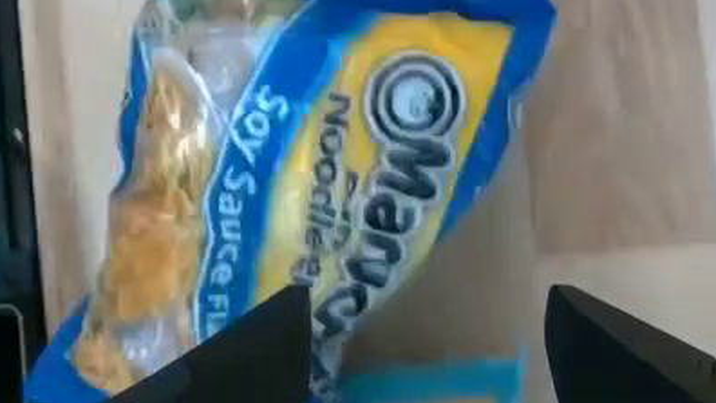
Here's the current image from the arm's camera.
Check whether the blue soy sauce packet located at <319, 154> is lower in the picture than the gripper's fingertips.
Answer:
No.
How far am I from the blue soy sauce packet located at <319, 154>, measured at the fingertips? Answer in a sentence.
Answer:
Distance is 4.6 centimeters.
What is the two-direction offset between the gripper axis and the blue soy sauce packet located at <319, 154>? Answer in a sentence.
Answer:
The gripper should go 2.4 centimeters left and 2.1 centimeters up.
